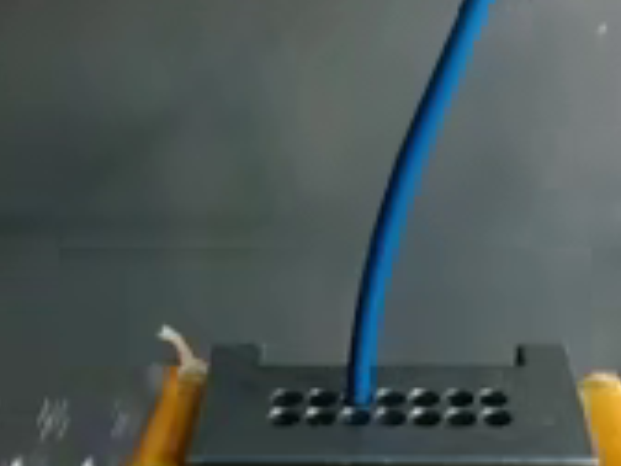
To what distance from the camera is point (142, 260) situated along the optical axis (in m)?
0.293

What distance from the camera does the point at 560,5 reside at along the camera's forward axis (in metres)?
0.266

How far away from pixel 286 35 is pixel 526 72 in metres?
0.060

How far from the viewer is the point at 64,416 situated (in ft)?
0.997

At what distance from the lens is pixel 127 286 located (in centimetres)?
29.5

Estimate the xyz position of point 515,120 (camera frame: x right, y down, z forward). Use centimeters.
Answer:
(5.1, -2.8, 27.2)

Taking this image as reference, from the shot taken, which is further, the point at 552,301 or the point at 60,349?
the point at 60,349

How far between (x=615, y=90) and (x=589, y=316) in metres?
0.056

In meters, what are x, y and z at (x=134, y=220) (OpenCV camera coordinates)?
(-0.045, -0.003, 0.292)

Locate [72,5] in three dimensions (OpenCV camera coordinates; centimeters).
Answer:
(-6.0, -5.7, 28.6)

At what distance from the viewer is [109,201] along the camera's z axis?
29.2cm

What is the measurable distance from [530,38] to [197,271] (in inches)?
4.06

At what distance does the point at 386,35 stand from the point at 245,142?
4.5cm

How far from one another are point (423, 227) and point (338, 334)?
0.036m

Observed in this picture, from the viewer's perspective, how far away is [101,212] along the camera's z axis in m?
0.293

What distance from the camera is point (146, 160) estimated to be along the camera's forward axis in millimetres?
289

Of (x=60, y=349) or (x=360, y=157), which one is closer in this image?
(x=360, y=157)

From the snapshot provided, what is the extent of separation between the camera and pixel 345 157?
280 mm

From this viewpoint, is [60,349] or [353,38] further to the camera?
[60,349]

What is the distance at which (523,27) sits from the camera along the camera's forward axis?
0.268 metres

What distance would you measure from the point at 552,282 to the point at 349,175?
58mm
